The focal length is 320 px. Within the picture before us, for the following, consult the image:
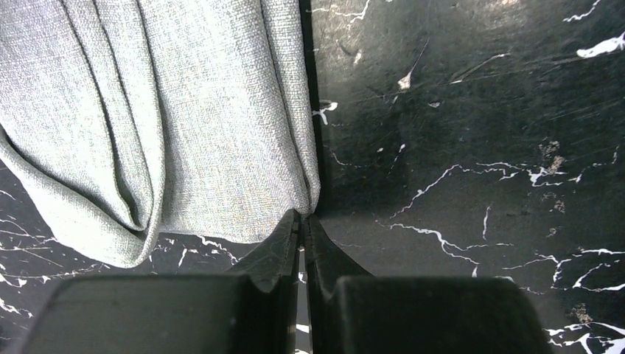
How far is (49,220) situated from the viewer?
174mm

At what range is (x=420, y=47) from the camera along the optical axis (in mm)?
111

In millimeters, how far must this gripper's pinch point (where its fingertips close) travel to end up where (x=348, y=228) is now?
23

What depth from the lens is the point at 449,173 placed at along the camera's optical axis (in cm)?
12.7

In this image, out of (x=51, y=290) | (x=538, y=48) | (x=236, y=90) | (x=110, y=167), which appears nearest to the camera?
(x=538, y=48)

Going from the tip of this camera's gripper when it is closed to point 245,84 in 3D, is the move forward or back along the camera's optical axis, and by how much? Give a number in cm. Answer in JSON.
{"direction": "back", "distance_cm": 2.4}

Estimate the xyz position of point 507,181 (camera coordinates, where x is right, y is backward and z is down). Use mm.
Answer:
(78, -122, 0)

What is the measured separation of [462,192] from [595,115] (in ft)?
0.159

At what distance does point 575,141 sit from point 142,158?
17.9cm

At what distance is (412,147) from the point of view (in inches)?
4.98

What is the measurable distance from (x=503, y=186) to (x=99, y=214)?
0.189 m

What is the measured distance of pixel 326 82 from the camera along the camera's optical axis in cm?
12.5

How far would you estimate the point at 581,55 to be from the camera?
99 mm

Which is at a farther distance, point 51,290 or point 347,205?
point 51,290

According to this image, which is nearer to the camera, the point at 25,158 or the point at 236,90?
the point at 236,90

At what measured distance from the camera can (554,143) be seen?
0.112 metres

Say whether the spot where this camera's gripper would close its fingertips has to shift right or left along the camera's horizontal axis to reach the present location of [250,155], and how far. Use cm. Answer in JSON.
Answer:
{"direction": "left", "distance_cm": 2.2}

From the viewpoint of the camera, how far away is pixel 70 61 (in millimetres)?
140

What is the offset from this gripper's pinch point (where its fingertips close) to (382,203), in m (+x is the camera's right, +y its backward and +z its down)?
(0.036, 0.008, -0.007)

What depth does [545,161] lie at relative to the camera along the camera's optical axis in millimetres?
115

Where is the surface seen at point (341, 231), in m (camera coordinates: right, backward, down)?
(0.017, -0.153, 0.025)

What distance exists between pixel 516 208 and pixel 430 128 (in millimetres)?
48

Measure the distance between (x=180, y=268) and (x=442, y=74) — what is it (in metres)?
0.179

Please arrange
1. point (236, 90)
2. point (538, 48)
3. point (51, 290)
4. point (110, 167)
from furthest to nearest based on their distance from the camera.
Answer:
point (51, 290)
point (110, 167)
point (236, 90)
point (538, 48)

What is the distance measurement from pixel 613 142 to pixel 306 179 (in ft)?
0.364

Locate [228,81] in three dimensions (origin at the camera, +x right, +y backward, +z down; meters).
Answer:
(-0.031, -0.128, -0.040)

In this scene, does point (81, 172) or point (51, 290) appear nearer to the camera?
point (81, 172)
